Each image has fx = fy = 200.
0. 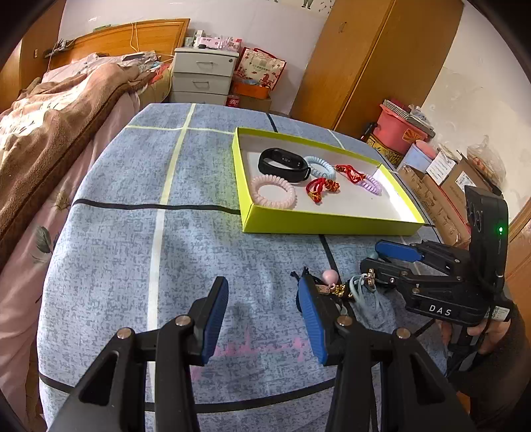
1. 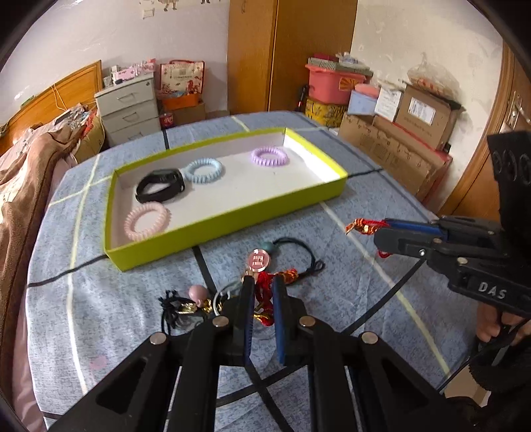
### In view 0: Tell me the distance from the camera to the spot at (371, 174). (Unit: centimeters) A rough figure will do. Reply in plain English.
35 centimetres.

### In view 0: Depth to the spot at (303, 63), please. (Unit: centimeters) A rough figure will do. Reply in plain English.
Its depth is about 131 centimetres.

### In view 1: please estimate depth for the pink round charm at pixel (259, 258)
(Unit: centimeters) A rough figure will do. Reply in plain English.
Close to 18 centimetres.

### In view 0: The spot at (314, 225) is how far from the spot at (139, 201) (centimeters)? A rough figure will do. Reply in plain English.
I'd say 17 centimetres.

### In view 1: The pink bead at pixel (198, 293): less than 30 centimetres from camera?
yes

